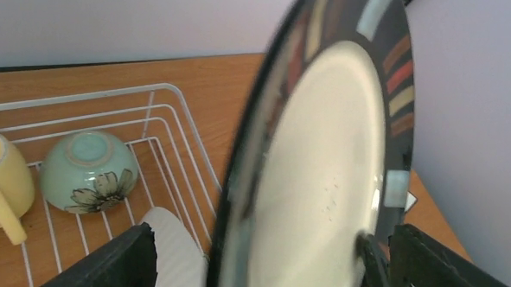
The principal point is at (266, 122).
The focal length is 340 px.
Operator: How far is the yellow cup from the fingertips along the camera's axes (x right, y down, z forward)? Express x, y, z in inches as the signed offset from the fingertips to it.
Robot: (-10.4, 1.0, 9.9)
